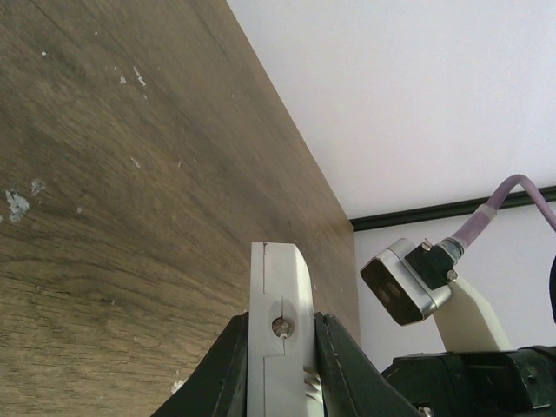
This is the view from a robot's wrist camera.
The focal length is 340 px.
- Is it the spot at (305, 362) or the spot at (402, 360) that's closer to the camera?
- The spot at (305, 362).
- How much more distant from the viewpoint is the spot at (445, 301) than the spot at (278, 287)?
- 9.2 centimeters.
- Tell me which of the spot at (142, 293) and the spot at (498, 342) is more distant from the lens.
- The spot at (142, 293).
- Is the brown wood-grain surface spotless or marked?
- Marked with pale specks
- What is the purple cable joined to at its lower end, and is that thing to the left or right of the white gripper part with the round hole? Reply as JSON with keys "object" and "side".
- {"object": "metal and black connector", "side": "right"}
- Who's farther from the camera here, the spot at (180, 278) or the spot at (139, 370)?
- The spot at (180, 278).
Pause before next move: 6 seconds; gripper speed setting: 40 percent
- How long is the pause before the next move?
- The pause before the next move is 6 seconds.
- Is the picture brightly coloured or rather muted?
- The picture is rather muted, with mostly brown, white, grey and black tones.
